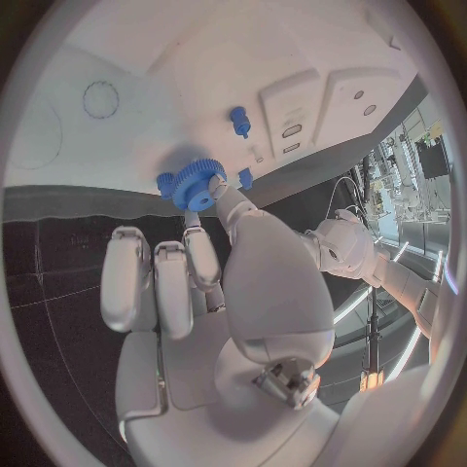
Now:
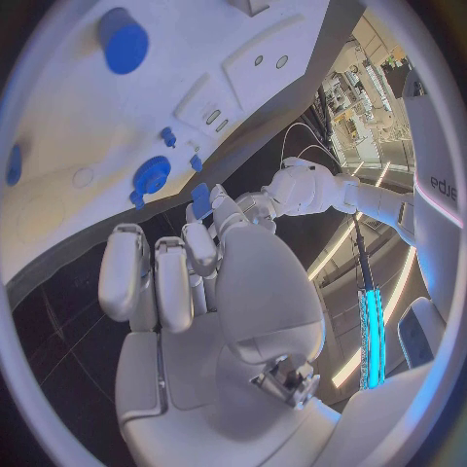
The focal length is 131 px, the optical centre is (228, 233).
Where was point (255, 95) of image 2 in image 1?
[332, 132]
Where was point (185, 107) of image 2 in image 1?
[278, 94]
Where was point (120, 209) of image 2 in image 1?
[139, 188]
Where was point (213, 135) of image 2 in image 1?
[277, 155]
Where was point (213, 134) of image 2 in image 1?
[278, 153]
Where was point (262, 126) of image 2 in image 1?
[313, 171]
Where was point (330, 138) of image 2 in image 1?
[365, 205]
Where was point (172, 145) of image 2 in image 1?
[244, 133]
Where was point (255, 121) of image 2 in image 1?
[313, 161]
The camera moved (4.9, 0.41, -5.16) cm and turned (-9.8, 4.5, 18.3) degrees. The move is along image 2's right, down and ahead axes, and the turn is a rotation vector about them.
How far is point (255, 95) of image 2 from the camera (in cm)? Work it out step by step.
Match in image 1: (332, 132)
Lens distortion: too large to triangulate
Estimated depth ≈ 17.0 cm
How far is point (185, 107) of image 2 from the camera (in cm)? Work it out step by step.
Match in image 1: (278, 94)
Lens distortion: too large to triangulate
Estimated depth ≈ 11.2 cm
